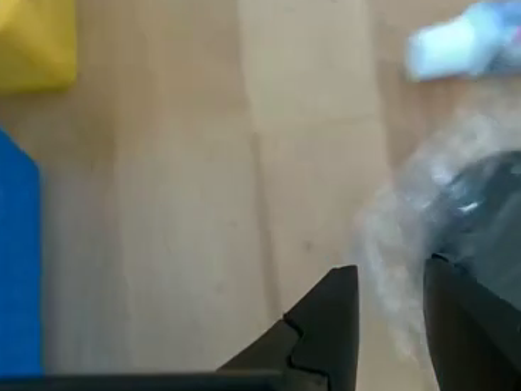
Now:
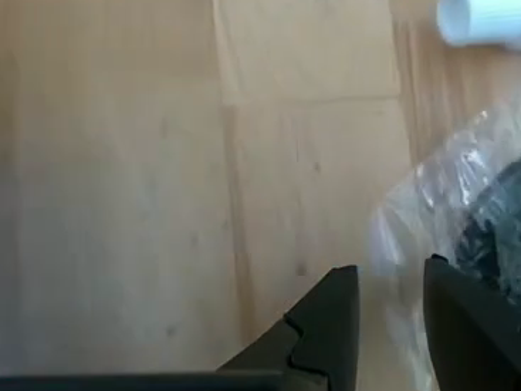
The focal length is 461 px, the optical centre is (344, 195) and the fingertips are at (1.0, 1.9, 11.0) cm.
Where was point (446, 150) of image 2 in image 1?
[417, 155]
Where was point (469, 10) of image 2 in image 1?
[423, 55]
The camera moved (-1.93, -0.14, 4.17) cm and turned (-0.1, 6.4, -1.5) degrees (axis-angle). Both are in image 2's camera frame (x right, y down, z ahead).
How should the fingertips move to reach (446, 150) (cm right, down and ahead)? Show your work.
Match in image 1: (417, 155)
Lens distortion: small
With the camera's turn undone = (417, 155) rotated by (0.1, -6.4, 1.5) degrees = (366, 156)
Shift in x = 366 - 446 = -80 px
Pixels from centre = 366 - 344 = 22 px
Depth = (focal length × move right - pixels from centre × move ahead) / shift = (461 × (-1.93) - 22 × 4.17) / (-80) = (-889.73 - 91.74) / (-80) = -981.47 / (-80) = 12.3 cm
Right of the camera = (x - centre x) × depth / focal length = (446 - 344) × 12.3 / 461 = 2.7 cm
Down from the camera = (y - centre y) × depth / focal length = (150 - 195) × 12.3 / 461 = -1.2 cm
From the fingertips = (right, down, depth) - fingertips = (2.7, -1.2, 12.3) - (1.0, 1.9, 11.0) = (1.7, -3.1, 1.3) cm
Between the fingers? no
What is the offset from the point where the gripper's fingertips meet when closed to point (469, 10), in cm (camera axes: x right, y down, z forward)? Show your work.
Match in image 1: (423, 55)
Lens distortion: small
With the camera's turn undone = (423, 55) rotated by (0.1, -6.4, 1.5) degrees = (374, 57)
Shift in x = 374 - 469 = -95 px
Pixels from centre = 374 - 344 = 30 px
Depth = (focal length × move right - pixels from centre × move ahead) / shift = (461 × (-1.93) - 30 × 4.17) / (-95) = (-889.73 - 125.1) / (-95) = -1014.83 / (-95) = 10.7 cm
Right of the camera = (x - centre x) × depth / focal length = (469 - 344) × 10.7 / 461 = 2.9 cm
Down from the camera = (y - centre y) × depth / focal length = (10 - 195) × 10.7 / 461 = -4.3 cm
From the fingertips = (right, down, depth) - fingertips = (2.9, -4.3, 10.7) - (1.0, 1.9, 11.0) = (1.9, -6.2, -0.3) cm
Between the fingers? no
